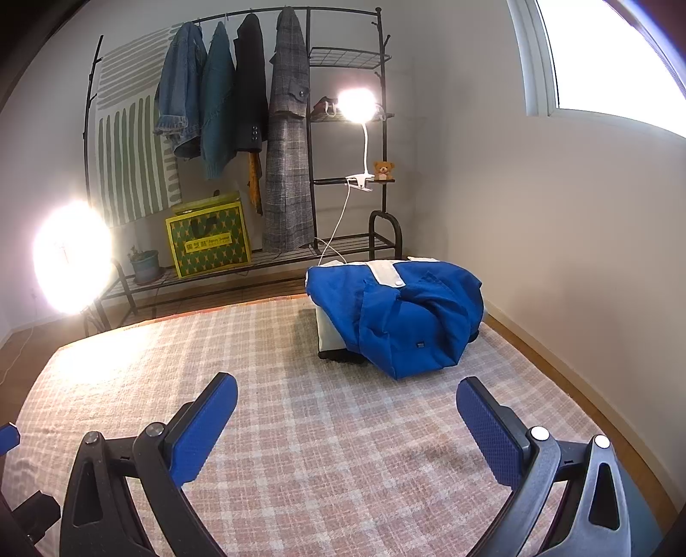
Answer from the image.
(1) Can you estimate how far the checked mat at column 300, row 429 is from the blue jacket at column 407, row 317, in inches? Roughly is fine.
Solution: 9
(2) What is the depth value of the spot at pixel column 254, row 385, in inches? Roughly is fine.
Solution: 15
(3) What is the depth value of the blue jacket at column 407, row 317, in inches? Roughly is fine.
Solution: 16
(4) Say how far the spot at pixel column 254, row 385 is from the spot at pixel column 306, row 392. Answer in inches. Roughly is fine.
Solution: 3
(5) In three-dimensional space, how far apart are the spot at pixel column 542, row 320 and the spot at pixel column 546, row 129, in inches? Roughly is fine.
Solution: 30
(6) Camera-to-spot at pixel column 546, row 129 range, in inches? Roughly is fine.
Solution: 25
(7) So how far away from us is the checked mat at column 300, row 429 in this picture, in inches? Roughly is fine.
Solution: 12
